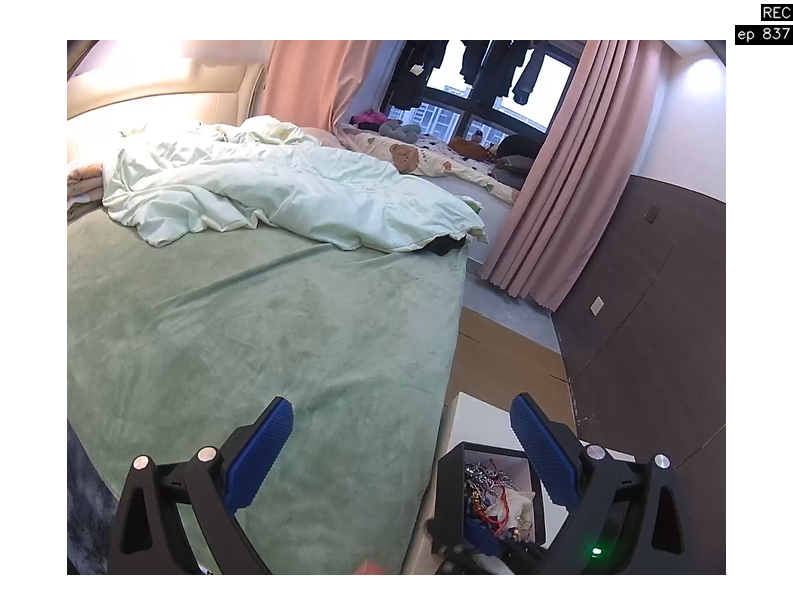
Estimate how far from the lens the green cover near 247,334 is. Along the camera's viewing axis, the green cover near 247,334 is 34.4 cm out.
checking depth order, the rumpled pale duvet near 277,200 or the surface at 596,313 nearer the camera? Of the rumpled pale duvet near 277,200 and the surface at 596,313, nearest the camera position is the rumpled pale duvet near 277,200.
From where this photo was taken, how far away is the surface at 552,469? The z-distance from the camera to the surface at 552,469 is 6.8 cm.
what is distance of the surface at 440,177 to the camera From the lens, the surface at 440,177 is about 160.3 cm away.
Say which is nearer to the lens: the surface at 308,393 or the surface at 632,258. Of the surface at 308,393 and the surface at 632,258, the one in front from the camera's view is the surface at 308,393.
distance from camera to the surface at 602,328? In this image, the depth of the surface at 602,328 is roughly 111.3 cm.
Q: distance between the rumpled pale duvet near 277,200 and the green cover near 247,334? Straight-line distance, the rumpled pale duvet near 277,200 to the green cover near 247,334: 39.0 cm.
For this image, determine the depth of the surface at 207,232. The surface at 207,232 is at a depth of 51.7 cm.
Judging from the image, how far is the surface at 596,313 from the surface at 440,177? The vector from the surface at 596,313 to the surface at 440,177 has a length of 124.8 cm.
